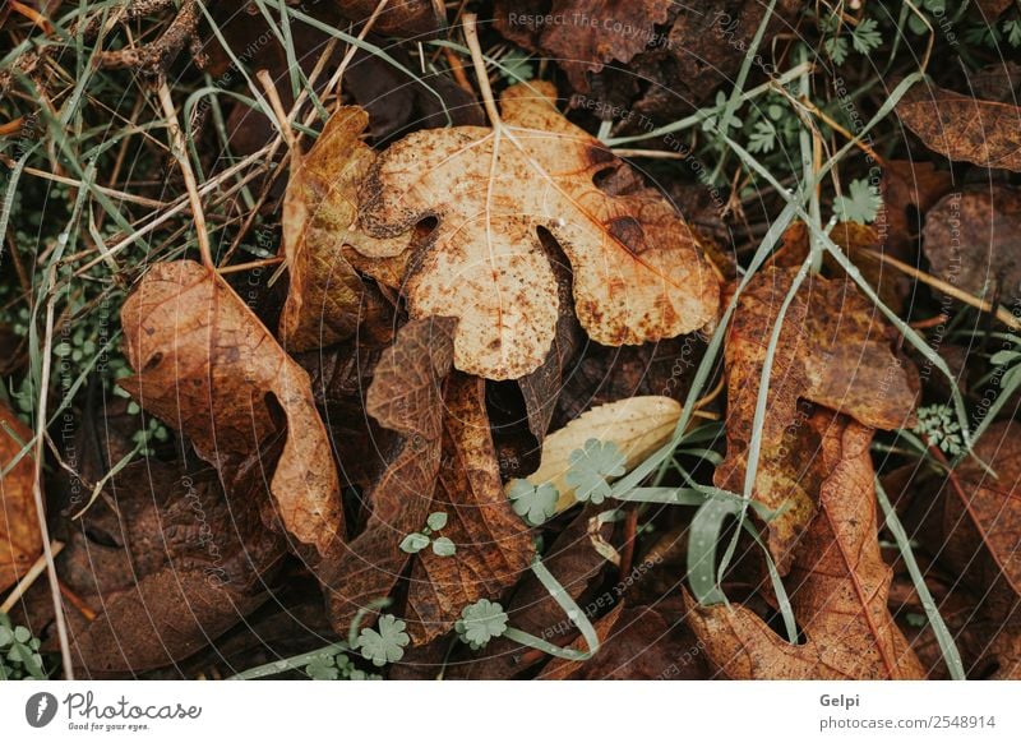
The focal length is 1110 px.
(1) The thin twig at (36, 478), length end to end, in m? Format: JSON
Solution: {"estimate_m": 0.131}
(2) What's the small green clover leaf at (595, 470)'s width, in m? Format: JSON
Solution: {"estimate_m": 0.021}
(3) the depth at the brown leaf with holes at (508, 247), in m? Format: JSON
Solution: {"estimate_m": 0.333}
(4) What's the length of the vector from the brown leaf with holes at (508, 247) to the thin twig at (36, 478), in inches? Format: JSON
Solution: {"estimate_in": 6.6}
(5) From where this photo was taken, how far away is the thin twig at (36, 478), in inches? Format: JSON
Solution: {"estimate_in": 13.9}
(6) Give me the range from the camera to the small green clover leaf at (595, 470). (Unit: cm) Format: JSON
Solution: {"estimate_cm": 34.8}
